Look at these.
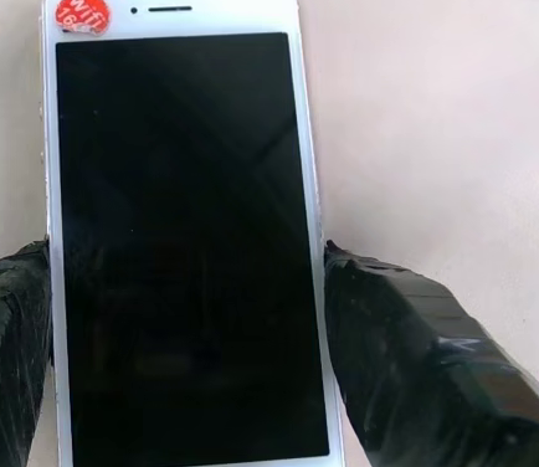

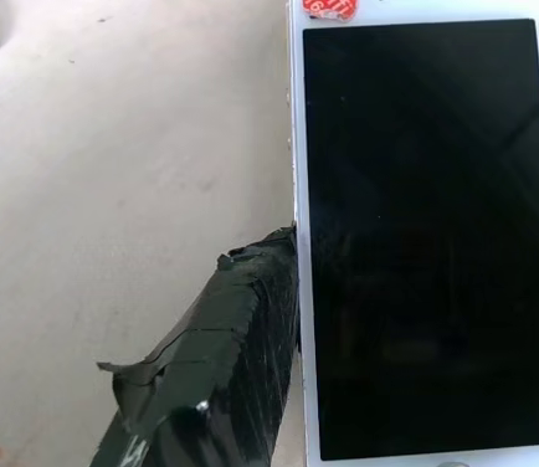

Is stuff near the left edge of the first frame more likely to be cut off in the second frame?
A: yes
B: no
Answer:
B
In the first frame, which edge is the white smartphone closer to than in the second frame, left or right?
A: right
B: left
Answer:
B
